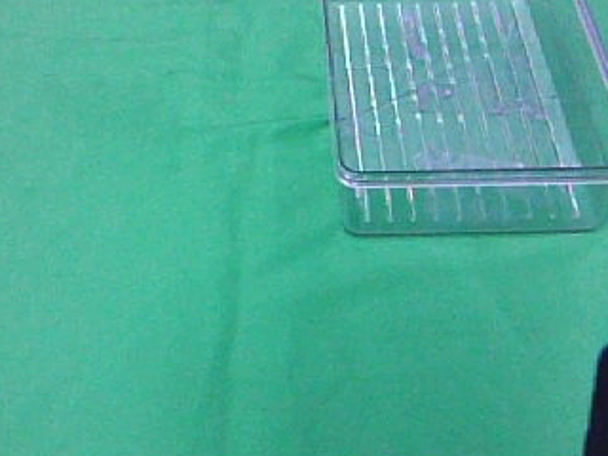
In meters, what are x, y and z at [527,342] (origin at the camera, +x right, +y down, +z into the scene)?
(0.095, 0.049, 0.413)

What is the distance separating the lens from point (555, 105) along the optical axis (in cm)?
49.9

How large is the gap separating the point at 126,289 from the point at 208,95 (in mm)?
128

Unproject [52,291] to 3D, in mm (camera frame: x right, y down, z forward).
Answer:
(-114, 29, 422)

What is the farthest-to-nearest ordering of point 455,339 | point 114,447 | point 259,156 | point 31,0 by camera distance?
point 31,0
point 259,156
point 455,339
point 114,447

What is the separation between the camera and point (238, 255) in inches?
17.20

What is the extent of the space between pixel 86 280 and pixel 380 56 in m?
0.21

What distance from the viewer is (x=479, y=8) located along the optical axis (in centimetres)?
54.6

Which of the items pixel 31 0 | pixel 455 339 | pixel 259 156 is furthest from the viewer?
pixel 31 0

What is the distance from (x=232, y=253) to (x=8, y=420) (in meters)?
0.12

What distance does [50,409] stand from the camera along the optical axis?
0.39m

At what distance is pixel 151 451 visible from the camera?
378 millimetres

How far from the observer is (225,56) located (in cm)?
51.8

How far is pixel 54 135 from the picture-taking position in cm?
47.9

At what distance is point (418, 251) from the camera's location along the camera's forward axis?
17.34 inches

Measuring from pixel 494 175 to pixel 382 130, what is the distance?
86 millimetres

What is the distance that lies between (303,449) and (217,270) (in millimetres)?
93

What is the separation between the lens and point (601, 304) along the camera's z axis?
1.399ft

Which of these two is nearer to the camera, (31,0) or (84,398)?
(84,398)

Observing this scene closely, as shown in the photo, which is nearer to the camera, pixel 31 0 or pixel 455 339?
pixel 455 339

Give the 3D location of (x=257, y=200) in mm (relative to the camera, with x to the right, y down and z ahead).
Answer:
(-23, -13, 456)

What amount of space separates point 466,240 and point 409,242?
0.03 metres

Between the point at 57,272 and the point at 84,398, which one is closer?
the point at 84,398
